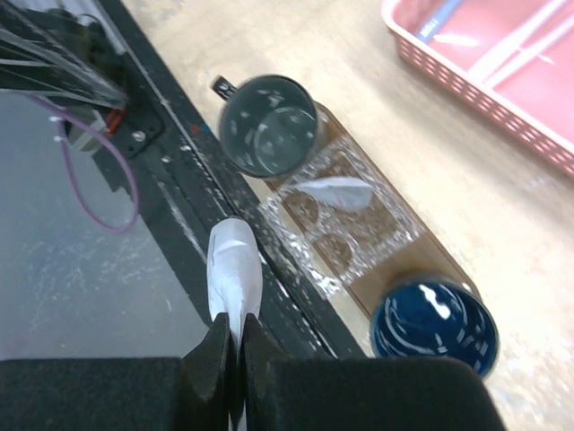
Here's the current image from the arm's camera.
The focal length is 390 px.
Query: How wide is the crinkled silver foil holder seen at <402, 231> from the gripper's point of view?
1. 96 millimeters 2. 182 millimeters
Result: 1
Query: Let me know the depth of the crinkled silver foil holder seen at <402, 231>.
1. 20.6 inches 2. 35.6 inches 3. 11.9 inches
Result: 3
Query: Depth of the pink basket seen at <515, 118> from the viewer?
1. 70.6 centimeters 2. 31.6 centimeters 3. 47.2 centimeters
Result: 2
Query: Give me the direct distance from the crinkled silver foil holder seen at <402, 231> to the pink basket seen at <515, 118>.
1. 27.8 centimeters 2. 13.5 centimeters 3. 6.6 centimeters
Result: 2
